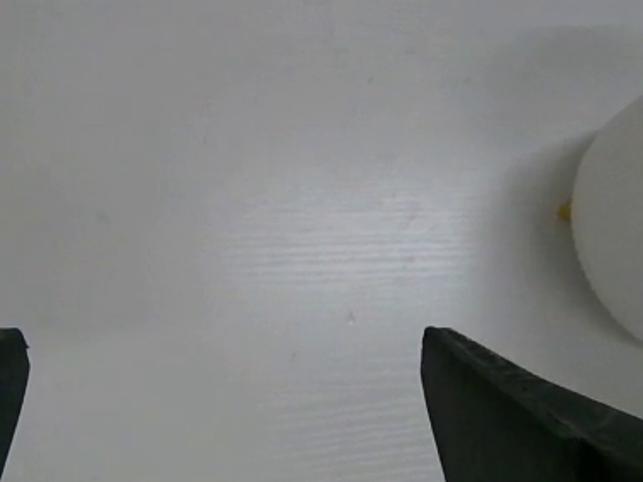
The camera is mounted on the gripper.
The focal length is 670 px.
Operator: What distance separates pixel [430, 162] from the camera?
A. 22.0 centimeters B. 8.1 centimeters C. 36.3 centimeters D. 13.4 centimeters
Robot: C
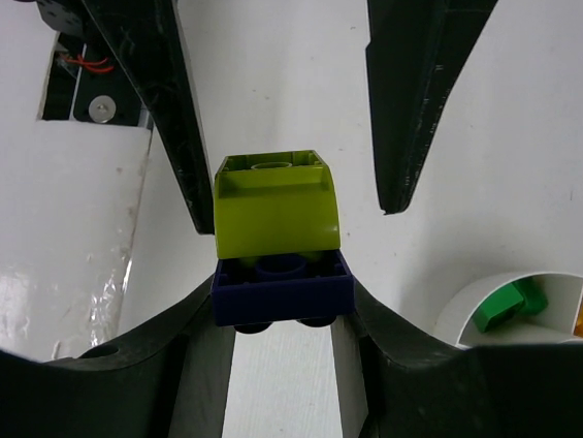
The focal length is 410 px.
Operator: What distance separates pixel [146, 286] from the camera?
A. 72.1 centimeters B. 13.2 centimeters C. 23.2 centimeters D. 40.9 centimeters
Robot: D
